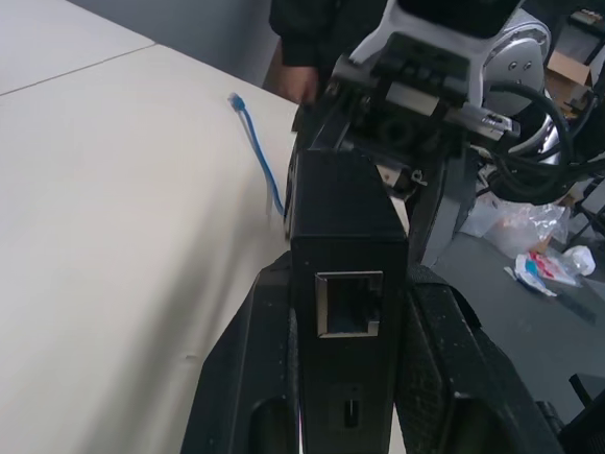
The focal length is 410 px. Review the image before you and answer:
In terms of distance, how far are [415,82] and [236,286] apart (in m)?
0.171

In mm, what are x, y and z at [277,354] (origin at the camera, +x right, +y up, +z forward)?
(-4, -20, 63)

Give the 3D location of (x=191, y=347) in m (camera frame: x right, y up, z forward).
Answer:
(-0.058, -0.063, 0.214)

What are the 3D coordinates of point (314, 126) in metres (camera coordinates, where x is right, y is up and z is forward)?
(0.004, 0.038, 0.157)

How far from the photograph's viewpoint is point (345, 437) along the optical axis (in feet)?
0.279

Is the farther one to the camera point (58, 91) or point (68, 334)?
point (58, 91)

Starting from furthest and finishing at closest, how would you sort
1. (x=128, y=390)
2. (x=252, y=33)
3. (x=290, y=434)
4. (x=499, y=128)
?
1. (x=252, y=33)
2. (x=128, y=390)
3. (x=499, y=128)
4. (x=290, y=434)

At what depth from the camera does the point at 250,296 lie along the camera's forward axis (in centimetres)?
7.8

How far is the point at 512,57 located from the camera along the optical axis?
24.8cm

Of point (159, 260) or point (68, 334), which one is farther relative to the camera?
point (159, 260)

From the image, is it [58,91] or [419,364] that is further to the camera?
[58,91]

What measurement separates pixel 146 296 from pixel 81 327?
0.038 m

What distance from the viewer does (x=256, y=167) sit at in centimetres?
40.1

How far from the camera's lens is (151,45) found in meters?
0.578

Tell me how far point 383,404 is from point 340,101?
111 mm

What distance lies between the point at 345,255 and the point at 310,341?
19mm

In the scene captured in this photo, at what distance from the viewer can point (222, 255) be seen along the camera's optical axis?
0.920 ft

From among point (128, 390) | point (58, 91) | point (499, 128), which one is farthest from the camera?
point (58, 91)

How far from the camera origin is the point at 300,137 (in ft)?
0.530

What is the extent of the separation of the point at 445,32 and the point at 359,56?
32 millimetres

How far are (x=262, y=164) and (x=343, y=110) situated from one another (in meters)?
0.258

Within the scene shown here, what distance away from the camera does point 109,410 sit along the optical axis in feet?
0.568

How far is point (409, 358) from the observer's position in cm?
7.2
